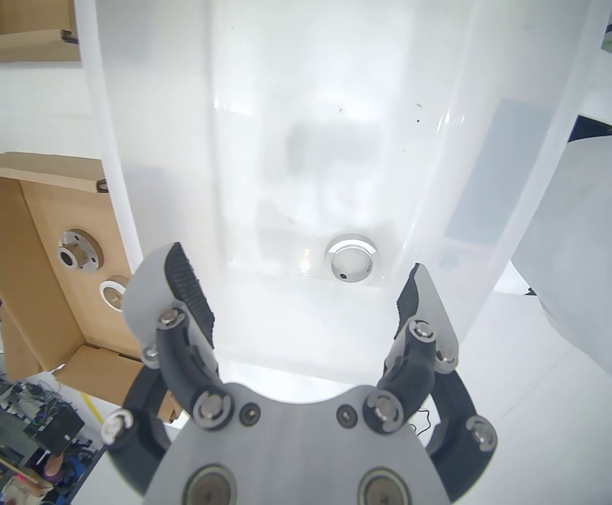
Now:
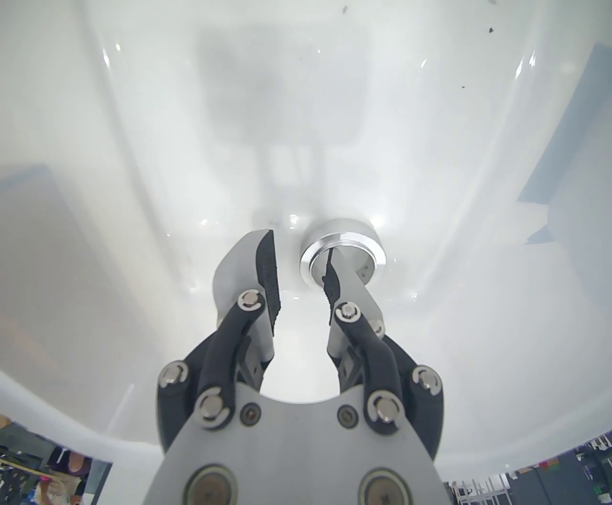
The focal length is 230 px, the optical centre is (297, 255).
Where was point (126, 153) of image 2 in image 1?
[214, 168]
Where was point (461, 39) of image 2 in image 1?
[404, 123]
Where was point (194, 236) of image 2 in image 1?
[241, 223]
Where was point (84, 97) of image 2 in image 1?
[198, 135]
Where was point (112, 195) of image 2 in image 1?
[197, 191]
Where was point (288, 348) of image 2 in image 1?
[290, 324]
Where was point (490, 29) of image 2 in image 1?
[421, 117]
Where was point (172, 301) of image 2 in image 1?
[214, 271]
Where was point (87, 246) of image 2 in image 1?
[171, 222]
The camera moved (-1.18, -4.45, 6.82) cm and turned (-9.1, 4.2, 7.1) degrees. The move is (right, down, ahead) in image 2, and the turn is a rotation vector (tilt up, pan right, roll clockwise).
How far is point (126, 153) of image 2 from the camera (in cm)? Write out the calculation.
Same point in image 1: (214, 168)
Lens distortion: too large to triangulate
Estimated depth ≈ 11.1 cm
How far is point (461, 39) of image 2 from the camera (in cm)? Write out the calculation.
Same point in image 1: (404, 123)
Lens distortion: too large to triangulate
Estimated depth ≈ 7.9 cm
